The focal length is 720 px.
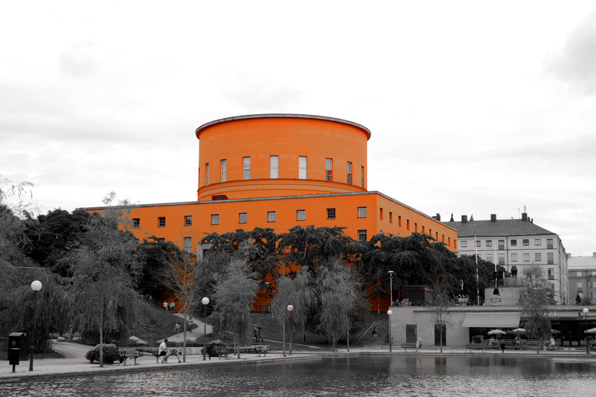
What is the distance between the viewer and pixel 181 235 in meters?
70.5

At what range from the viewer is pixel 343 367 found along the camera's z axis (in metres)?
31.3

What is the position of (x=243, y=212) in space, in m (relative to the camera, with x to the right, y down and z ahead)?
(-5.22, 1.31, 68.88)

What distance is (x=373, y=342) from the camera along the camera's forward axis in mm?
54219

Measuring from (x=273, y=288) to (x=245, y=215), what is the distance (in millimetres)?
9697

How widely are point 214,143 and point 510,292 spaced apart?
3409cm

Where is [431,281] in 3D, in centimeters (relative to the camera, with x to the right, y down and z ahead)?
(1092, 676, 5872)

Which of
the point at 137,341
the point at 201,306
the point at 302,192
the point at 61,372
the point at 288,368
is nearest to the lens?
the point at 61,372

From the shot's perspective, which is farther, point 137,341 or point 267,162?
point 267,162

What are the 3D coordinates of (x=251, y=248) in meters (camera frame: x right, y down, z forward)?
(-3.81, 4.13, 59.38)

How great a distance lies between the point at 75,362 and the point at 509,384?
63.3 feet

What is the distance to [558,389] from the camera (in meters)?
21.4

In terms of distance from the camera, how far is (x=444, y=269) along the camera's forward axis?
6022 cm

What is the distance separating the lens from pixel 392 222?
69.4 m

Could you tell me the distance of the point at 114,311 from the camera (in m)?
33.1

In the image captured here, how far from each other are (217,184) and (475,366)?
148ft

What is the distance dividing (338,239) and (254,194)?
52.7 feet

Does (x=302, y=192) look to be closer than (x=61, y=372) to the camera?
No

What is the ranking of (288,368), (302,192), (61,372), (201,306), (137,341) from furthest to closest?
(302,192) > (201,306) > (137,341) > (288,368) > (61,372)

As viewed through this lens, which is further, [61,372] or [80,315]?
[80,315]

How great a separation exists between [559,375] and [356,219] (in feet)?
129

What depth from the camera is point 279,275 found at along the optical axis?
5925 centimetres

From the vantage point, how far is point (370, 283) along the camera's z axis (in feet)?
194
